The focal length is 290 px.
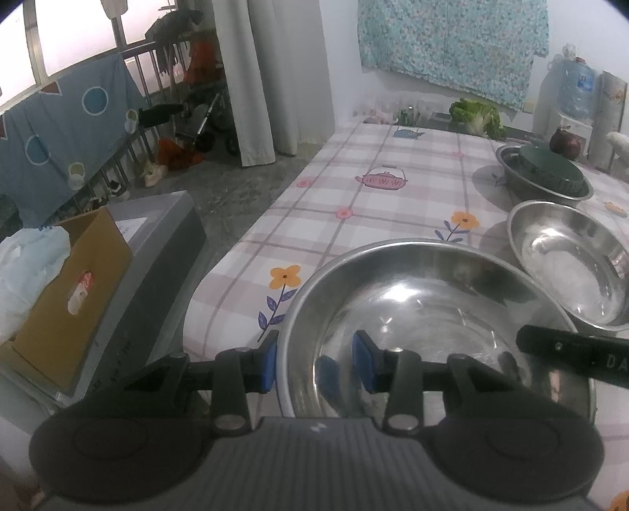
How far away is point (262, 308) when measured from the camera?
0.837ft

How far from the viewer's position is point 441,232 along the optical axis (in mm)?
305

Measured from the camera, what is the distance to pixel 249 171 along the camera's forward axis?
1635mm

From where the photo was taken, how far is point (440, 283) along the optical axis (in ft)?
0.642

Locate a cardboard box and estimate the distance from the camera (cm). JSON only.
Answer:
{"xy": [75, 299], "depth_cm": 31.9}

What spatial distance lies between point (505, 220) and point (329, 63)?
1.616m

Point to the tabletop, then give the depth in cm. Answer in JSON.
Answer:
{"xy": [354, 204], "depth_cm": 36.3}

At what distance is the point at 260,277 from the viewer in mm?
284

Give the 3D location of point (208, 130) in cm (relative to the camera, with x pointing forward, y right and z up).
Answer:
(186.9, -79.1, 99.2)

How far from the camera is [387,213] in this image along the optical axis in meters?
0.343

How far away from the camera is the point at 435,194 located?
36.2 cm

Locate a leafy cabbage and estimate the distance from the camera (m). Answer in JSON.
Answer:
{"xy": [476, 114], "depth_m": 0.606}

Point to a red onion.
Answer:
[566,144]

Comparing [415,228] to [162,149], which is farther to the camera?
[162,149]

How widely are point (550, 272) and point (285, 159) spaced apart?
1645 mm

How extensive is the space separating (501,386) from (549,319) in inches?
4.81

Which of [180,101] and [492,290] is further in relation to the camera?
[180,101]

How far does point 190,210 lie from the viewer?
2.212ft

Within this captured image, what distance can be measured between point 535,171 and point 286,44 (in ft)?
5.354

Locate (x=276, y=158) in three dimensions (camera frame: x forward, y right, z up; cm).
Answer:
(171.2, -24.8, 66.4)

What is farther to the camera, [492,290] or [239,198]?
[239,198]
